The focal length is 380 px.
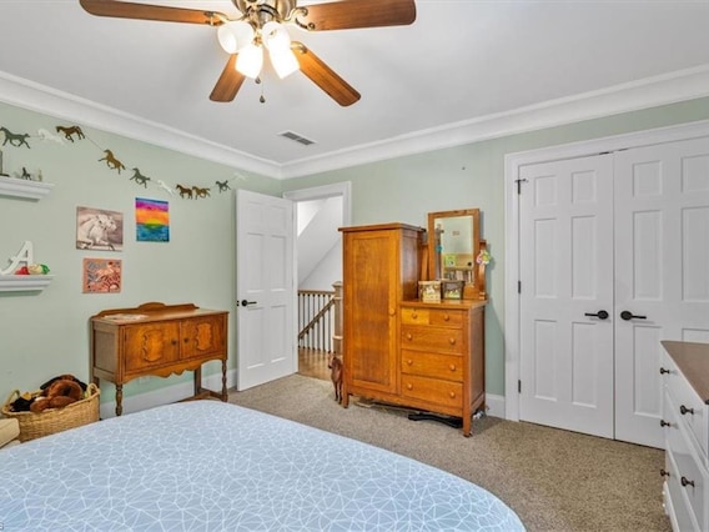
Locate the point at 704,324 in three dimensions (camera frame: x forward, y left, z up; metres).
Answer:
(2.59, -2.36, -0.39)

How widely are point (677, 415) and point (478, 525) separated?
134 cm

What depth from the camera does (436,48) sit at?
225cm

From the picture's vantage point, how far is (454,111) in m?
3.19

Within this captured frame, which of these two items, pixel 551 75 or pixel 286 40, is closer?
pixel 286 40

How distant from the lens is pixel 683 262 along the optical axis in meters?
2.66

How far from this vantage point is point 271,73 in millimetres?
2552

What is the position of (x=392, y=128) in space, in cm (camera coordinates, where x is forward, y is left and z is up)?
(353, -35, 128)

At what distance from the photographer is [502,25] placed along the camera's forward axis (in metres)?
2.06

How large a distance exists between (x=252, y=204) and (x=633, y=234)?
137 inches

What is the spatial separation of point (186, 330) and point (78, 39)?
7.02 feet

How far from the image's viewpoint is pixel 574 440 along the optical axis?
2.85 meters

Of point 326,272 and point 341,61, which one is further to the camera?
point 326,272

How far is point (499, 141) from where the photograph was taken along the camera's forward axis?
10.9ft

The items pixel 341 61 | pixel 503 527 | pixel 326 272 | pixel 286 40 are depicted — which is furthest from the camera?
pixel 326 272

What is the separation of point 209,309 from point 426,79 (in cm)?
293

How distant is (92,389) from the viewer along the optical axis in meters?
2.78

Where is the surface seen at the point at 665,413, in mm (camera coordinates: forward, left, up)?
(1956, -1586, -753)

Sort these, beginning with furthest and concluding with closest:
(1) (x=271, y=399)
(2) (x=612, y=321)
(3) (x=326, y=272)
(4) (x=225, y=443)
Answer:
(3) (x=326, y=272) → (1) (x=271, y=399) → (2) (x=612, y=321) → (4) (x=225, y=443)

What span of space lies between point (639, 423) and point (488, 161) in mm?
2323

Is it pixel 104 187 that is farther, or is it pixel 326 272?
pixel 326 272

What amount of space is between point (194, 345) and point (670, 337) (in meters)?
3.67

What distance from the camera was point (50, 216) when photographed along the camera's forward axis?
2.82 metres
